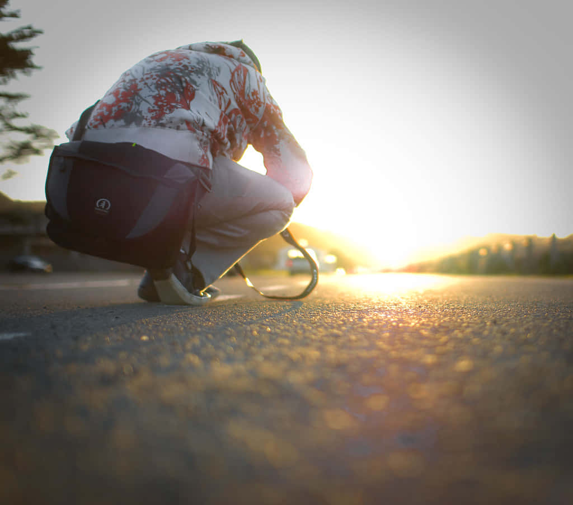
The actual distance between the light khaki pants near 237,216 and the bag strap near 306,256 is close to 0.4 meters.
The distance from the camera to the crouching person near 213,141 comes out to 1.7 meters.
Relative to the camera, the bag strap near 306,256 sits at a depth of 2.1 meters.
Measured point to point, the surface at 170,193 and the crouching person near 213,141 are 0.3 meters apart.
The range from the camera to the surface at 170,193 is 1.5 meters.
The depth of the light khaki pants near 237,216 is 1.8 meters.
